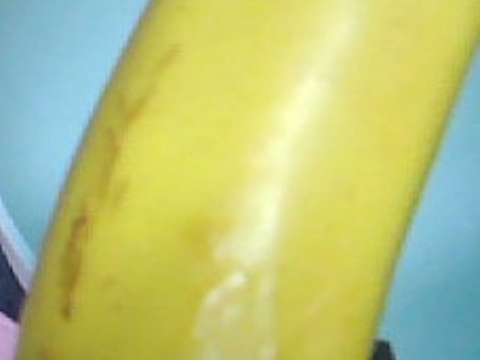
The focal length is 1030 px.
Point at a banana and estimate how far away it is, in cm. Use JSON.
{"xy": [201, 316], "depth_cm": 9.8}
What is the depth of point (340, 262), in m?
0.10
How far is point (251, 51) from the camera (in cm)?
10.5
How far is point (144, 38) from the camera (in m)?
0.11
